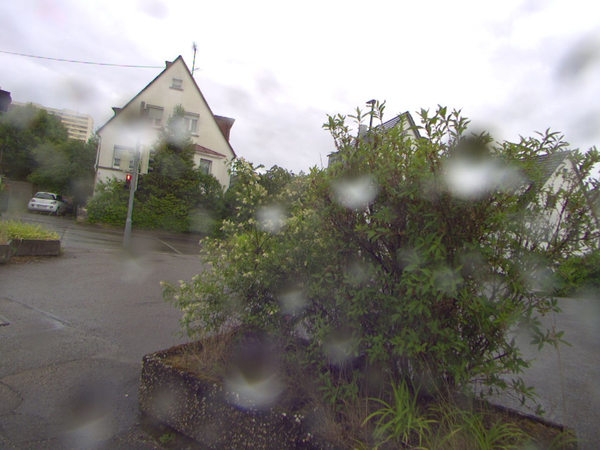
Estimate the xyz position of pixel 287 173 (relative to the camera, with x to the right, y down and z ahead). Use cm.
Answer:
(-126, -484, 4070)

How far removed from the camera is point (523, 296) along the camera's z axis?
2.25 m

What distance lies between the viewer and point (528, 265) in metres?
2.31

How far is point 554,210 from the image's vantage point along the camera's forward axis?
2.46 m

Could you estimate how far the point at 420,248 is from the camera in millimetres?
2062

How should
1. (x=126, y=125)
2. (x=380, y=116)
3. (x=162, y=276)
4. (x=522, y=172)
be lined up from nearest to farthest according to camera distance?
(x=522, y=172) < (x=380, y=116) < (x=162, y=276) < (x=126, y=125)

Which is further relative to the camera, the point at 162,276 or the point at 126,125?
the point at 126,125

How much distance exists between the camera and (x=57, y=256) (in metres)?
8.79

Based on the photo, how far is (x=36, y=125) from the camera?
37.5 meters

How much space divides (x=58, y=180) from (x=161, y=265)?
24.0 m

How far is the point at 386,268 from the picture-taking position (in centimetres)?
252

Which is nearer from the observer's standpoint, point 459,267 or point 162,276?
point 459,267

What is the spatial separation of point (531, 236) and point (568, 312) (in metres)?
0.53

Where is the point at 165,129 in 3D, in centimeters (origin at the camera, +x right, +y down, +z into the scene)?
(-870, -591, 2730)

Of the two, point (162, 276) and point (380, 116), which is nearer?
point (380, 116)

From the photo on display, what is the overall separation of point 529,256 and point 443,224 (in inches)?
28.1

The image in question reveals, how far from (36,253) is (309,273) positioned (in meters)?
7.35

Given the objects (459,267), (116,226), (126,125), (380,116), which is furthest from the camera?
(126,125)

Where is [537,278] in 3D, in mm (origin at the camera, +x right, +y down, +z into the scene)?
(1226, 264, 2137)

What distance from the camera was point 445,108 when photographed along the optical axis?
6.96 feet

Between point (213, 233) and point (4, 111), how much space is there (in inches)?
774

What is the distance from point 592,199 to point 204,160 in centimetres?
2727

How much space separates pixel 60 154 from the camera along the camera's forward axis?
1187 inches
